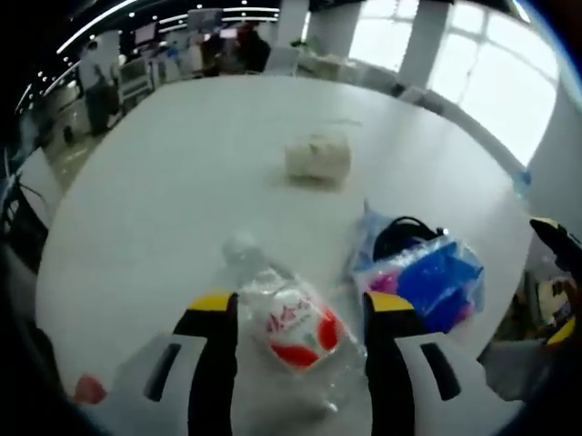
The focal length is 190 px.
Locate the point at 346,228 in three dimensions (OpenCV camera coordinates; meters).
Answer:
(0.057, 0.018, 0.227)

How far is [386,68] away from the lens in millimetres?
2428

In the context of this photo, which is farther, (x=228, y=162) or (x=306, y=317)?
(x=228, y=162)

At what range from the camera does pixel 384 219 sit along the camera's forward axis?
0.743 ft

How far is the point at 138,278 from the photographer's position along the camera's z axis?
14.1 cm

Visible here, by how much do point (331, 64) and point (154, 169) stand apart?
3.352 m

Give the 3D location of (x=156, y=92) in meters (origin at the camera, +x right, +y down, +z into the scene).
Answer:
(-0.643, -0.548, 0.563)

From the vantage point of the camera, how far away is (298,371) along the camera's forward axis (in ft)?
0.295

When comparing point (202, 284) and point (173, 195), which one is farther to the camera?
point (173, 195)

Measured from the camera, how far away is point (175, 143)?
0.296 meters

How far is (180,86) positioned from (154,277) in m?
0.865

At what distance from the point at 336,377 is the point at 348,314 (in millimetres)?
63

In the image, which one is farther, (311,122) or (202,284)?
(311,122)

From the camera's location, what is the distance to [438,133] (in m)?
0.692

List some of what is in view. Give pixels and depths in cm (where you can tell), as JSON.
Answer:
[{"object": "crumpled clear plastic bottle", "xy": [296, 331]}, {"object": "crumpled white tissue", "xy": [318, 156], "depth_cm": 23.6}, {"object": "round white table", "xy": [173, 173], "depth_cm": 24.5}, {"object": "blue plastic bag", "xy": [426, 286], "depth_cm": 14.1}]

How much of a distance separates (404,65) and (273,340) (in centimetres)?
347.5

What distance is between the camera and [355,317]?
15.8 cm

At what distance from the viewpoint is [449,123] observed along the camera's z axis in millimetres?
1139
